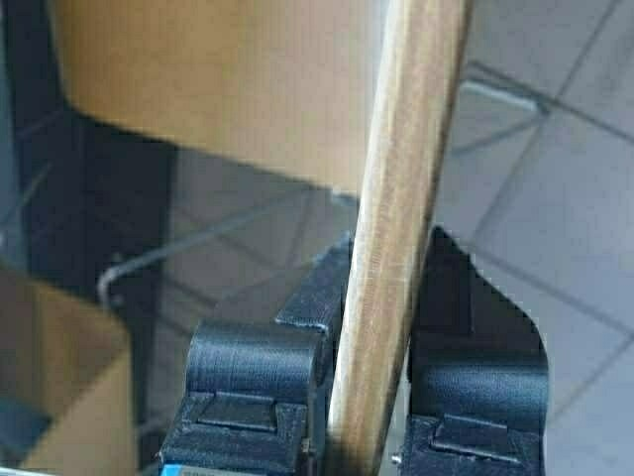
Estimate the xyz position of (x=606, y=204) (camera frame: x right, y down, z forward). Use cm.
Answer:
(36.6, -2.4, 88.5)

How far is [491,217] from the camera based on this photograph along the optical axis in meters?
0.976

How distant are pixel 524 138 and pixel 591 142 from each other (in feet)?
0.290

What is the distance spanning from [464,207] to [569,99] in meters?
0.237

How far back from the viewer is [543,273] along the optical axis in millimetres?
991

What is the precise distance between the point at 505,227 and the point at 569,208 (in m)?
0.102

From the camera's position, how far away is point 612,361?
1026 millimetres

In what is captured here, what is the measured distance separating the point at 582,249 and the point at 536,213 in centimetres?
8.7

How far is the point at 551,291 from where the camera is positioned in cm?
100.2

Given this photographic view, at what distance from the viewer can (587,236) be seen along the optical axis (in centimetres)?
92.4

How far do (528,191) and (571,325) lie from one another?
9.93 inches

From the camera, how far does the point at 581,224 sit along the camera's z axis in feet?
3.013

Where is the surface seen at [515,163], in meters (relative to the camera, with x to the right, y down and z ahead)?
(0.244, -0.085, 0.908)

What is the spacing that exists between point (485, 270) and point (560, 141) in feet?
0.868

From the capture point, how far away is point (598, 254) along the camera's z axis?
0.933 metres

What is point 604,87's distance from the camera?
80.1cm

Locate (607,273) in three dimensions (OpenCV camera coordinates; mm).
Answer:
(391, 76, 943)

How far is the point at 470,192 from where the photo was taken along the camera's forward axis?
3.178 feet
